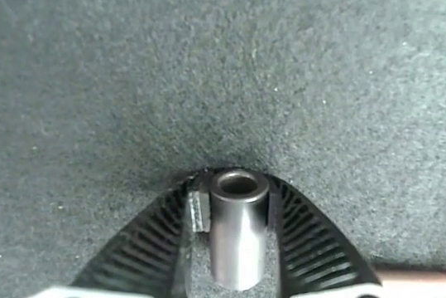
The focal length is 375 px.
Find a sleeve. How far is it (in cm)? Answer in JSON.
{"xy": [238, 241], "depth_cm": 11.8}
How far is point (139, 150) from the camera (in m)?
0.129
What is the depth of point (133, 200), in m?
0.137
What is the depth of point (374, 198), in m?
0.143
